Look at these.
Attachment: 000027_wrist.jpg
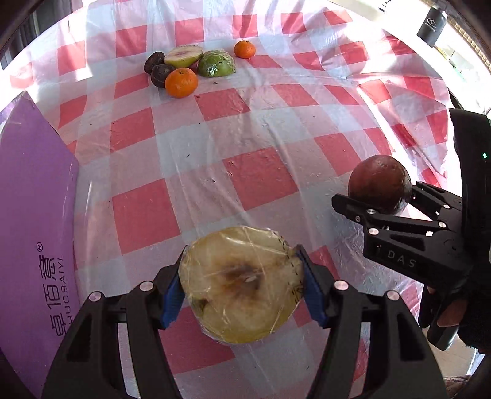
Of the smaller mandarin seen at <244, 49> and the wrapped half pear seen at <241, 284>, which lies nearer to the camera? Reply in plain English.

The wrapped half pear is closer.

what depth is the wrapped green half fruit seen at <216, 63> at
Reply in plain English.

213 mm from the camera.

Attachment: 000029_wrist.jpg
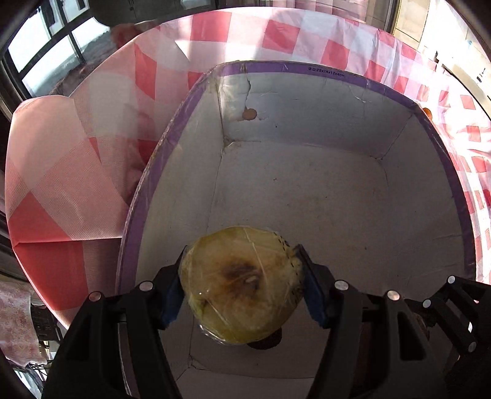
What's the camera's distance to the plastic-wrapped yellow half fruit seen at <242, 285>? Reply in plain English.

About 84 mm.

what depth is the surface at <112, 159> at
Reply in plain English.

About 97 mm from the camera.

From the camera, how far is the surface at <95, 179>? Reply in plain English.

Roughly 80 mm from the viewpoint.

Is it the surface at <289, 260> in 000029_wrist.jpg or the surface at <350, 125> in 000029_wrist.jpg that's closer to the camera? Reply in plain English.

It's the surface at <289, 260> in 000029_wrist.jpg.

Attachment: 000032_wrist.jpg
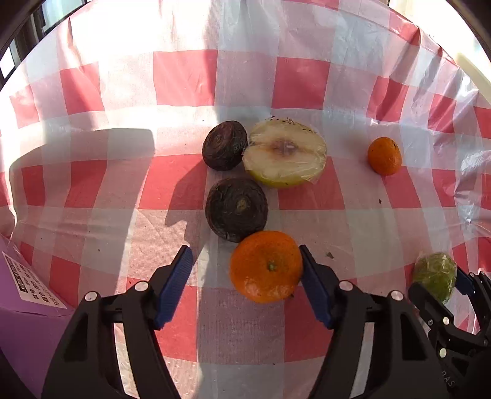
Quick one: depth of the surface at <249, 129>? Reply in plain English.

Roughly 141 mm from the viewpoint.

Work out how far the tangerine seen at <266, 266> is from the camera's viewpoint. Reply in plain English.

89 mm.

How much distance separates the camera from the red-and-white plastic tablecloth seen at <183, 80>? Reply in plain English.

The camera is 131 mm from the red-and-white plastic tablecloth seen at <183, 80>.

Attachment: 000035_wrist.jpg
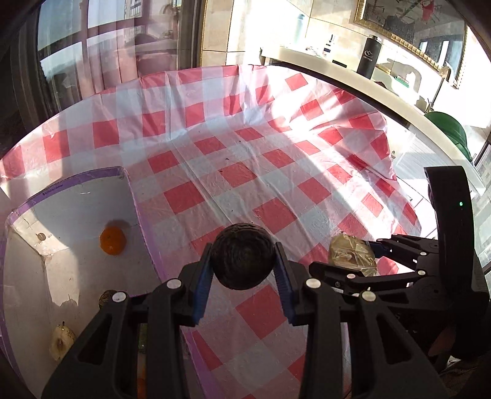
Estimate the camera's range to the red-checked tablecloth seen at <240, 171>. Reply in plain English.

It's about 369 mm away.

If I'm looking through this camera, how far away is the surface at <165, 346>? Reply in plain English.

43 mm or so.

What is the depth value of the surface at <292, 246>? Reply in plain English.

279 mm or so.

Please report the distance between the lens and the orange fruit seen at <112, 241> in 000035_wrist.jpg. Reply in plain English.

209 mm or so.

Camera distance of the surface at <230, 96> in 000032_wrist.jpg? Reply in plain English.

150 mm, roughly.

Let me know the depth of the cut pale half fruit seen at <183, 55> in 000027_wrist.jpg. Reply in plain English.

It's about 207 mm away.

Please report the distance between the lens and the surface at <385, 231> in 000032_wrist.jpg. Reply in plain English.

Its depth is about 129 mm.

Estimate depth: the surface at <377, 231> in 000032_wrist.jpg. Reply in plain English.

130 mm or so.

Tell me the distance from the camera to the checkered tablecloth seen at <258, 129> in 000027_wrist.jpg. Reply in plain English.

About 198 mm from the camera.

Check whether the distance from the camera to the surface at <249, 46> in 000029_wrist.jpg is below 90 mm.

Nope

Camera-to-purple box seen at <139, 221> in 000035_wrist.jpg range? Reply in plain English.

144 mm or so.

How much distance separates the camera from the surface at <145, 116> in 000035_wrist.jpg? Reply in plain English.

Close to 326 mm.

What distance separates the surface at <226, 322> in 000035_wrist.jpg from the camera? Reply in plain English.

199 mm from the camera.

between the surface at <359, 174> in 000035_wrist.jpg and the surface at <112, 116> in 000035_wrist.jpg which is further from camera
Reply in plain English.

It's the surface at <359, 174> in 000035_wrist.jpg.

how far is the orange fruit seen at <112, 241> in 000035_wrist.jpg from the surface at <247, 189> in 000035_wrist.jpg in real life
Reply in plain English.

About 240 mm apart.

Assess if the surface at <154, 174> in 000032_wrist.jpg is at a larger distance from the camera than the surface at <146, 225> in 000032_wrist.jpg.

Yep

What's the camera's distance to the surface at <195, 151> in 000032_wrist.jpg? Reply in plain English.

The camera is 164 mm from the surface at <195, 151> in 000032_wrist.jpg.

